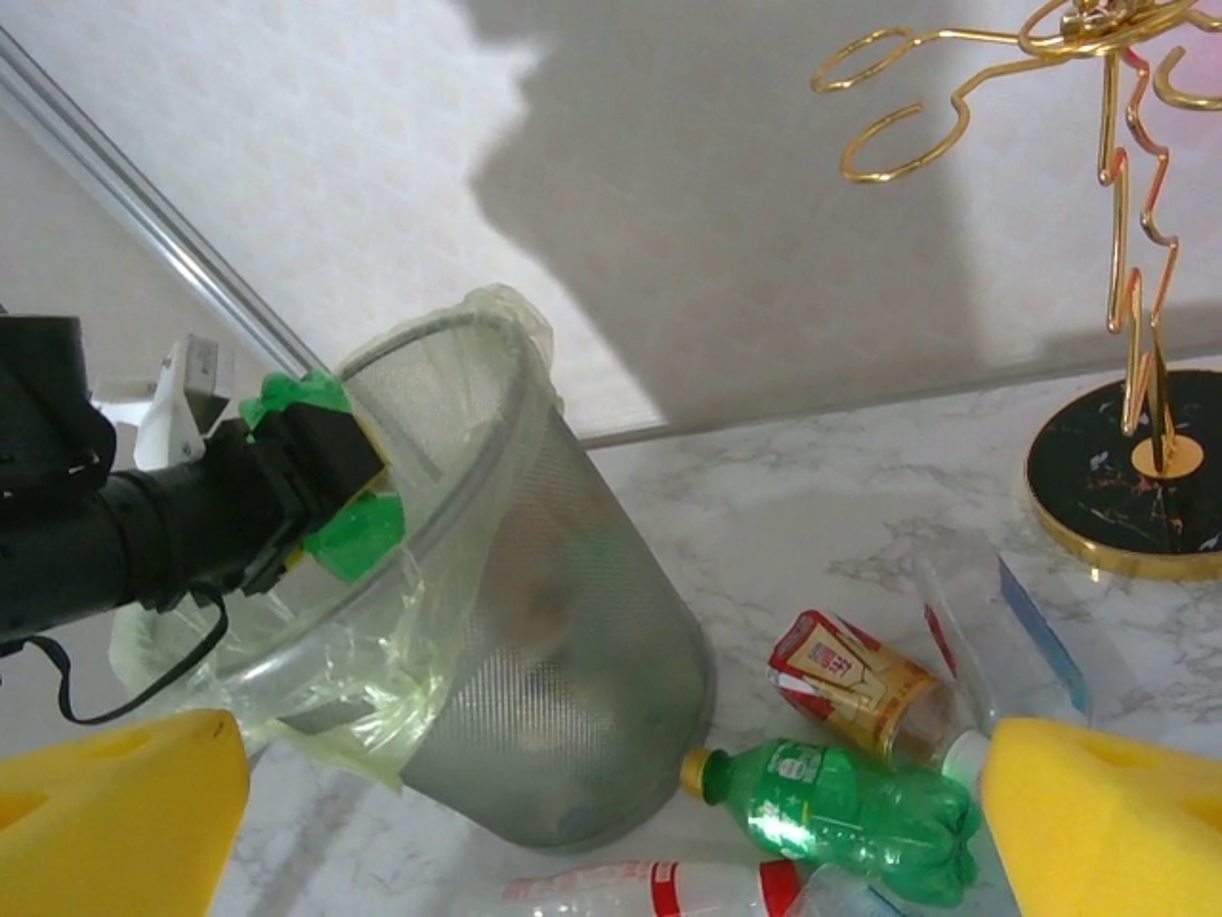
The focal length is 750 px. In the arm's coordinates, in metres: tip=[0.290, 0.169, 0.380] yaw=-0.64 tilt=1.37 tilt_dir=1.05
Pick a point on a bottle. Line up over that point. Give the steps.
Bottle: pixel (812, 803)
Going straight down, the gripper lands: below the image
Gap right in the image ≈ -0.054 m
Gap up in the image ≈ 0.145 m
Image right, in the arm's axes = (cos(yaw), sin(yaw)) = (cos(-0.64), sin(-0.64)) = (0.802, -0.597)
Image up, in the arm's axes = (-sin(yaw), cos(yaw)) = (0.597, 0.802)
Move = gap right × image right + gap up × image up = -0.054 × (0.802, -0.597) + 0.145 × (0.597, 0.802) = (0.043, 0.149) m
Target = tip + move = (0.290, 0.169) + (0.043, 0.149) = (0.333, 0.318) m
Distance to move = √(0.043² + 0.149²) = 0.155 m
Lined up to begin with (within 0.02 m)? 0.155 ≥ 0.02, so no
